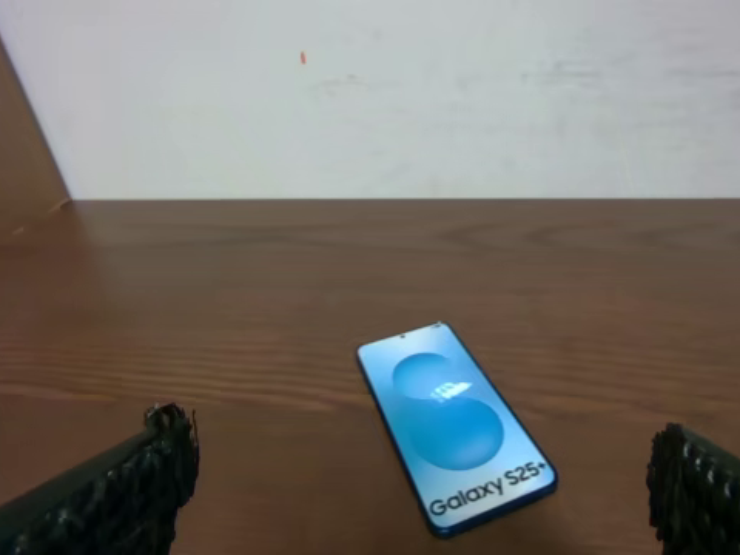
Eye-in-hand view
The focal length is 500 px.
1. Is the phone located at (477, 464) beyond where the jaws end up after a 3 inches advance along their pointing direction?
Yes
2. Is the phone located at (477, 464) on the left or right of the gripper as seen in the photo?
Right
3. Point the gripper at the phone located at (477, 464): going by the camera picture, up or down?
Down
